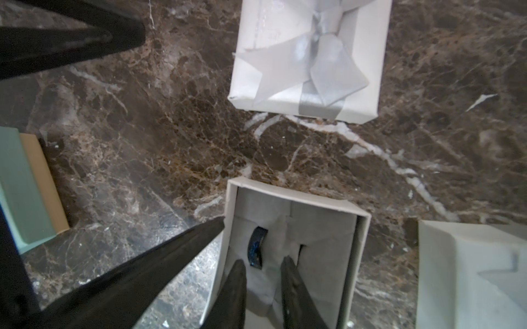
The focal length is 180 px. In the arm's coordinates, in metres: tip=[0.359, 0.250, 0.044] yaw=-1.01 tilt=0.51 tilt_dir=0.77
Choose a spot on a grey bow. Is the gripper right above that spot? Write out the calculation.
Grey bow: at (311, 57)
Going straight down, the gripper lands at: (265, 262)
Offset right in the picture ≈ 0.022 m
Offset up in the picture ≈ 0.096 m
Picture right, in the arm's axes = (cos(yaw), sin(yaw)) = (cos(-1.01), sin(-1.01)) = (0.532, -0.847)
Picture up, in the arm's axes = (-sin(yaw), cos(yaw)) = (0.847, 0.532)
Move = offset right · picture right + offset up · picture up = 0.022 · (0.532, -0.847) + 0.096 · (0.847, 0.532) = (0.093, 0.032) m
Target = tip + move = (0.359, 0.250) + (0.093, 0.032) = (0.452, 0.282) m
Distance to move = √(0.093² + 0.032²) = 0.098 m
Lined up (within 0.02 m)? 0.098 ≥ 0.02, so no
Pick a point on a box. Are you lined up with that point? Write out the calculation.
Box: at (273, 22)
Going straight down, the gripper lands at: (265, 262)
Offset right in the picture ≈ 0.004 m
Offset up in the picture ≈ 0.114 m
Picture right, in the arm's axes = (cos(yaw), sin(yaw)) = (cos(-1.01), sin(-1.01)) = (0.532, -0.847)
Picture up, in the arm's axes = (-sin(yaw), cos(yaw)) = (0.847, 0.532)
Move = offset right · picture right + offset up · picture up = 0.004 · (0.532, -0.847) + 0.114 · (0.847, 0.532) = (0.099, 0.057) m
Target = tip + move = (0.359, 0.250) + (0.099, 0.057) = (0.458, 0.307) m
Distance to move = √(0.099² + 0.057²) = 0.114 m
Lined up (within 0.02 m)? 0.114 ≥ 0.02, so no
